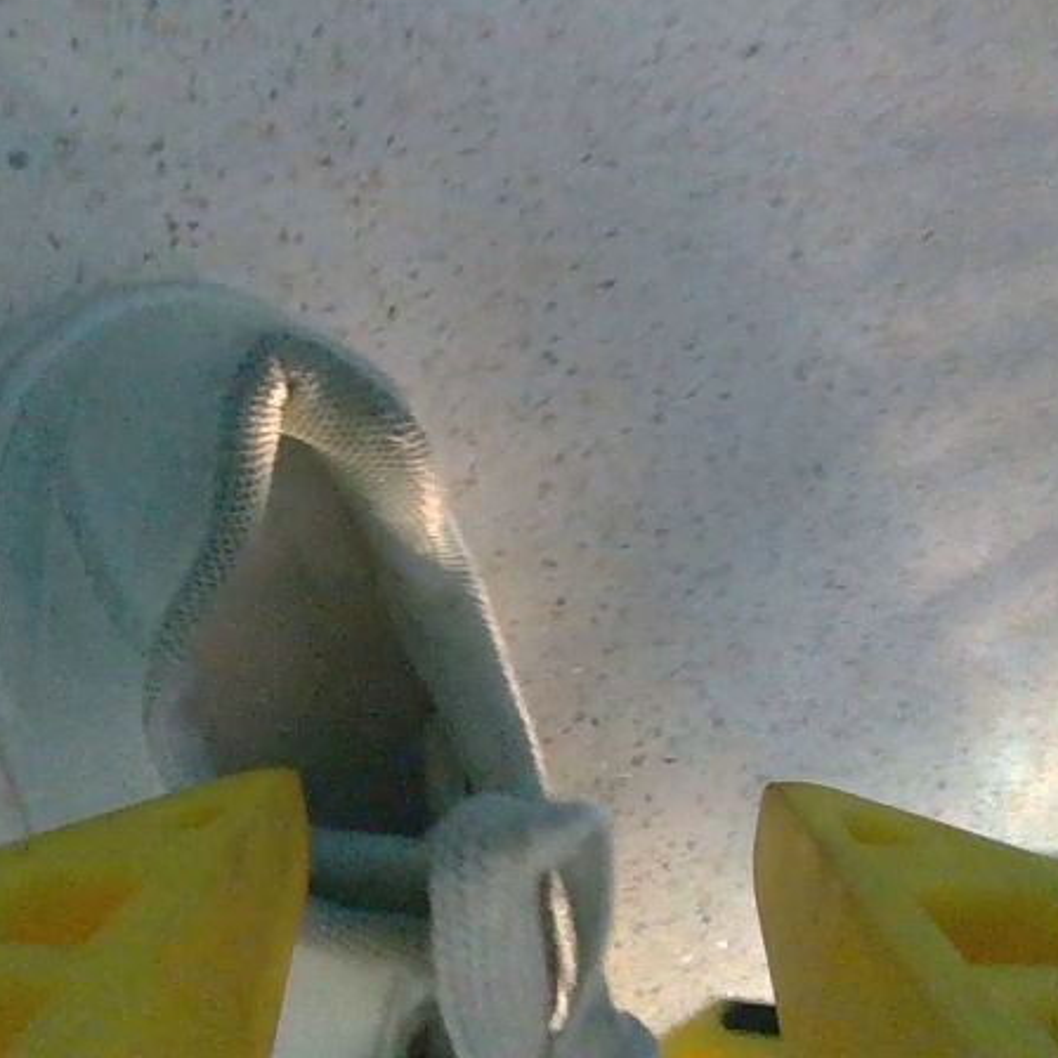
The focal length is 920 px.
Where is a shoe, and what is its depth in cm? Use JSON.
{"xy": [192, 549], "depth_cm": 10.2}
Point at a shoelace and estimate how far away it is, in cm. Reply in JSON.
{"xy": [501, 846], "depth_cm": 11.5}
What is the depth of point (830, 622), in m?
0.303
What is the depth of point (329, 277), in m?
0.197
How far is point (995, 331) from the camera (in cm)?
35.6
